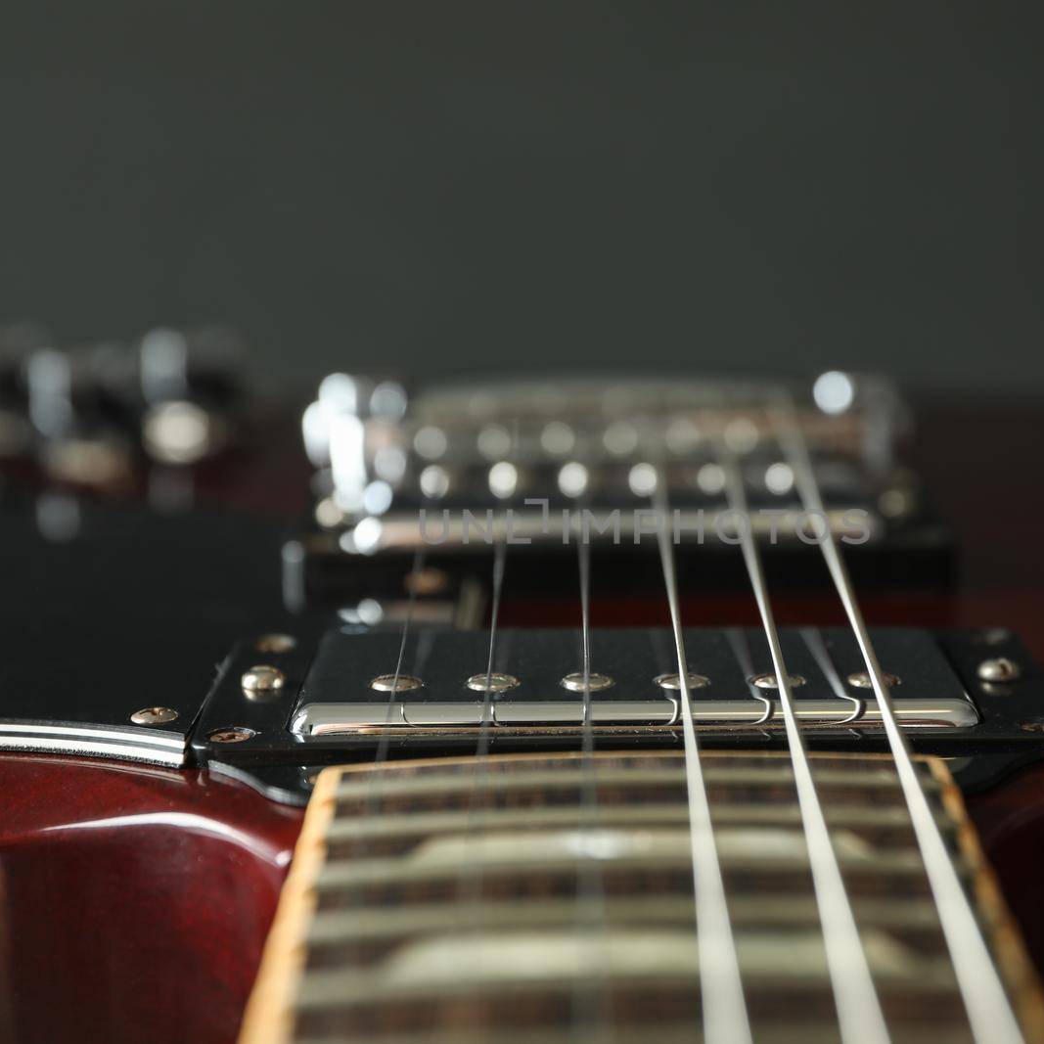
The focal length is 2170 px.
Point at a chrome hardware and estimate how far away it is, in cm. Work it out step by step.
Position in the image: (612, 714)
Edge pixels: (296, 719), (974, 714)
Size in pixels = √((974 − 296)² + (719 − 714)²) = 678 px
Physical size ≈ 6.9 cm
Distance from the camera = focal length × physical size / size in pixels = 2170 × 6.9 / 678 = 22.1 cm
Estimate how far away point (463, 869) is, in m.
0.192
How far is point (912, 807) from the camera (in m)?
0.202
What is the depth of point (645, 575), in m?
0.283
